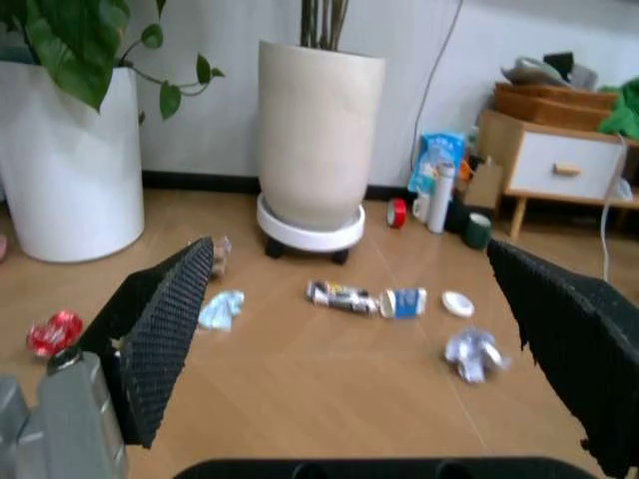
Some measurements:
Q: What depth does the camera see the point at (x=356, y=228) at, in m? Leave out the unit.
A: 1.084
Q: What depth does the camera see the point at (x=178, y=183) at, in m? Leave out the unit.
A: 1.415
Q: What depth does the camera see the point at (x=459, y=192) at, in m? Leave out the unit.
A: 1.387
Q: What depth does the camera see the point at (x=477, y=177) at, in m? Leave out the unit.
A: 1.330
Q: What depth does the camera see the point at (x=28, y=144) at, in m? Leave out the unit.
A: 0.797
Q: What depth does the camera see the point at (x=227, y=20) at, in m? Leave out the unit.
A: 1.256
